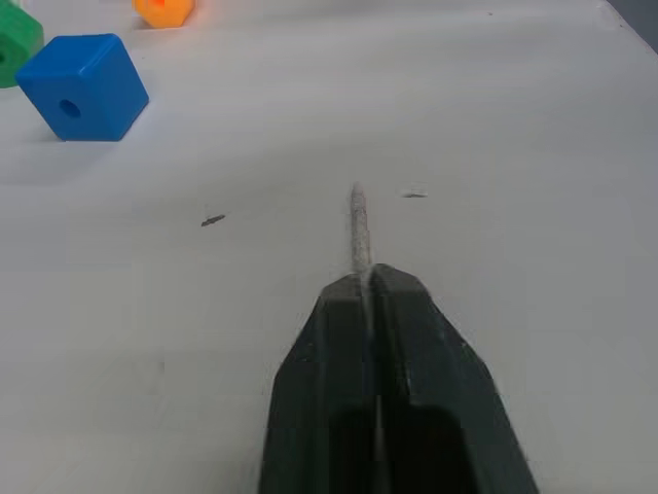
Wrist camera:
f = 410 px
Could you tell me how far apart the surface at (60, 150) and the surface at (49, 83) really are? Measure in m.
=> 0.029 metres.
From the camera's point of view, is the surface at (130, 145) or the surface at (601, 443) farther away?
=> The surface at (130, 145).
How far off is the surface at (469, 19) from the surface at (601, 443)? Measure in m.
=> 0.186 metres.
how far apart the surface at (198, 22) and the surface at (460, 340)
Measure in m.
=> 0.227 metres.
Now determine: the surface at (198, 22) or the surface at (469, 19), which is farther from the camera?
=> The surface at (198, 22).
